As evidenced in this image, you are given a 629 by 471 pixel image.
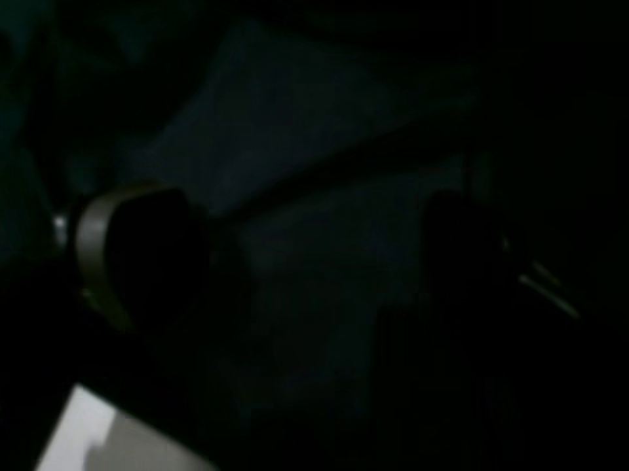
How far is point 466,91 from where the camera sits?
4.64 inches

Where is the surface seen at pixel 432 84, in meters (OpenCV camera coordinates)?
(0.038, -0.049, 0.118)

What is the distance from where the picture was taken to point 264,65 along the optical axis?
12.2cm

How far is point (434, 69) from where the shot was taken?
119 mm

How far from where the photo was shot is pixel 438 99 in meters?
0.117

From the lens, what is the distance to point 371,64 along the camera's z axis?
0.121m

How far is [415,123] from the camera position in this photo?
116 millimetres

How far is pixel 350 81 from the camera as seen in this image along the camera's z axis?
11.9cm

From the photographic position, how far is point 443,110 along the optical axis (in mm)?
117

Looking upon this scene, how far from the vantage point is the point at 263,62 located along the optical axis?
4.80 inches
